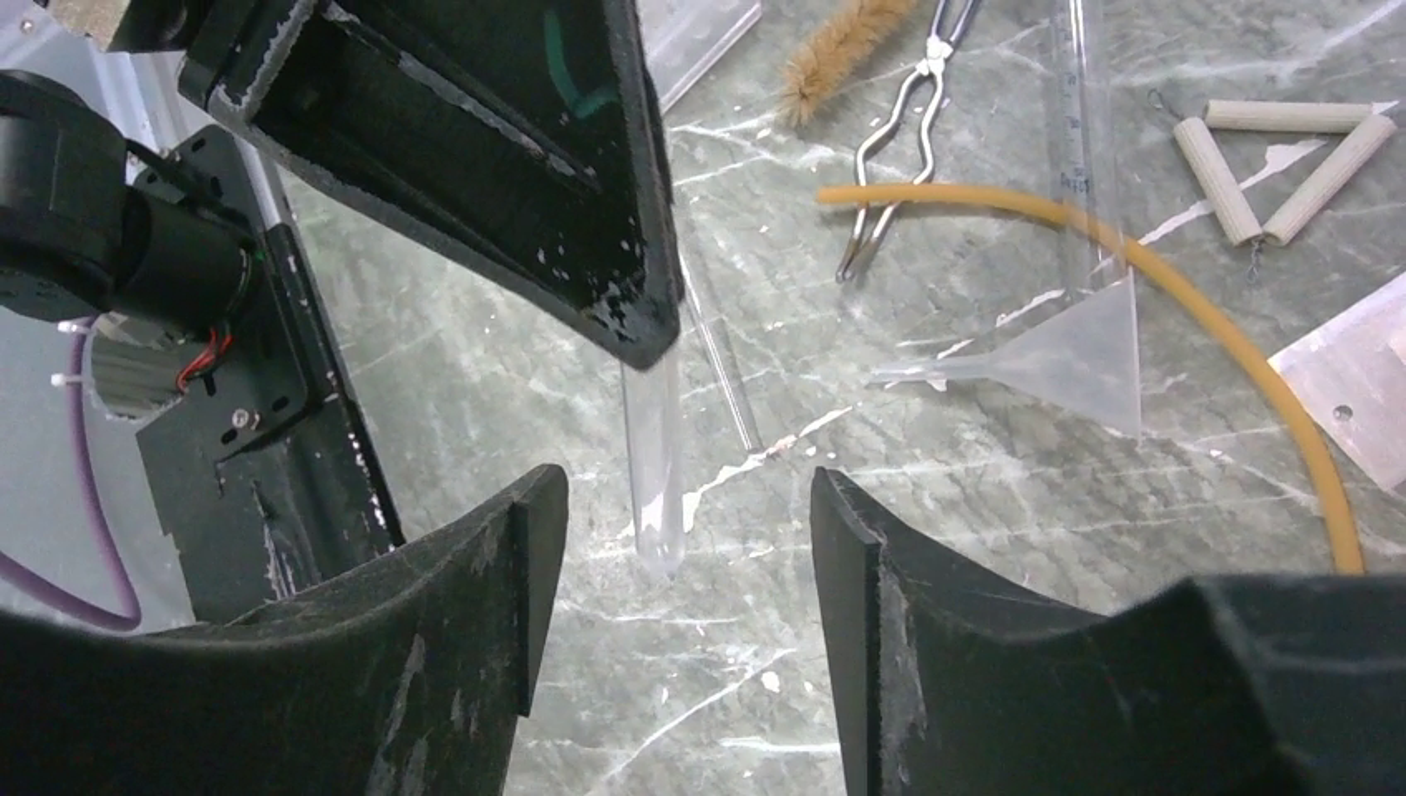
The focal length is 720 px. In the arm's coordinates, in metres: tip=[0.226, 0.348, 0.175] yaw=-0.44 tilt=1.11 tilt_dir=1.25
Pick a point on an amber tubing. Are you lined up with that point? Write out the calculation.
Amber tubing: at (993, 198)
Going straight down, the gripper lands at: (797, 523)
Offset right in the image: about 0.088 m
Offset up in the image: about 0.134 m
Image right, in the arm's axes = (cos(yaw), sin(yaw)) = (cos(-0.44), sin(-0.44)) = (0.905, -0.426)
Image up, in the arm's axes = (-sin(yaw), cos(yaw)) = (0.426, 0.905)
Move = offset right * image right + offset up * image up = 0.088 * (0.905, -0.426) + 0.134 * (0.426, 0.905) = (0.137, 0.084) m
Goal = tip + move = (0.226, 0.348) + (0.137, 0.084) = (0.363, 0.432) m
Distance to move = sqrt(0.137^2 + 0.084^2) = 0.161 m
Lined up (within 0.02 m)? 0.161 >= 0.02, so no
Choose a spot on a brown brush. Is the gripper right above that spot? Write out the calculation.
Brown brush: at (836, 48)
Going straight down, the gripper lands at: (797, 523)
Offset right in the image: about 0.026 m
Offset up in the image: about 0.211 m
Image right, in the arm's axes = (cos(yaw), sin(yaw)) = (cos(-0.44), sin(-0.44)) = (0.905, -0.426)
Image up, in the arm's axes = (-sin(yaw), cos(yaw)) = (0.426, 0.905)
Move = offset right * image right + offset up * image up = 0.026 * (0.905, -0.426) + 0.211 * (0.426, 0.905) = (0.113, 0.180) m
Goal = tip + move = (0.226, 0.348) + (0.113, 0.180) = (0.339, 0.528) m
Distance to move = sqrt(0.113^2 + 0.180^2) = 0.213 m
Lined up (within 0.02 m)? 0.213 >= 0.02, so no
